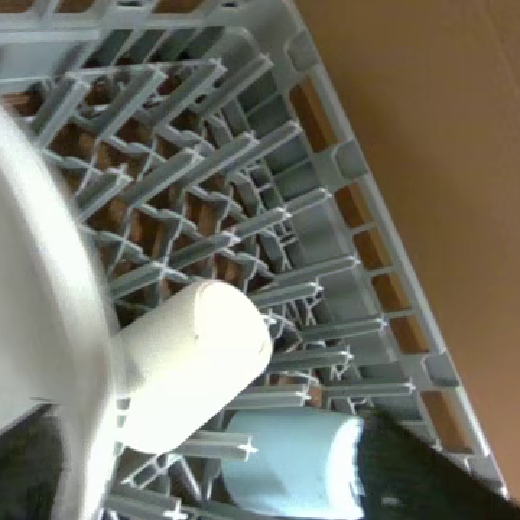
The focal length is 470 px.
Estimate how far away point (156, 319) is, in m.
0.250
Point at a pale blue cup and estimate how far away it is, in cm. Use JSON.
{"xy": [292, 455], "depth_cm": 28.1}
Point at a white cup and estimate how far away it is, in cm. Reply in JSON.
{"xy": [189, 360], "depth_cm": 24.3}
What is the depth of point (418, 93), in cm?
46.9
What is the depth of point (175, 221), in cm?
34.9
